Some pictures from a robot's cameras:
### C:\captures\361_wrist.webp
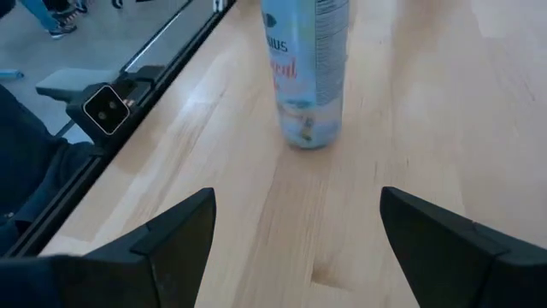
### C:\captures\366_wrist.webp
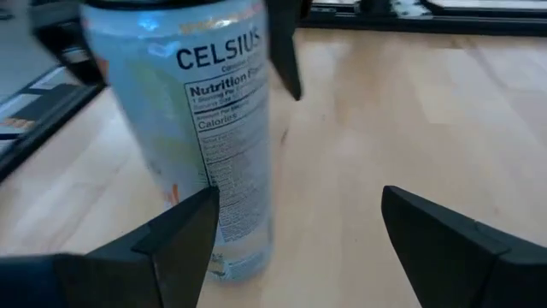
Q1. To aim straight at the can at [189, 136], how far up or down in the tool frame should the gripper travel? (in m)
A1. 0.027 up

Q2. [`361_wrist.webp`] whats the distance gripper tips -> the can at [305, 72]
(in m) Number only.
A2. 0.111

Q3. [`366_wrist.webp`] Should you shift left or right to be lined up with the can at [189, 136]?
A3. left

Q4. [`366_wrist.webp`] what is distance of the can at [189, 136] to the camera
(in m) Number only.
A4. 0.098

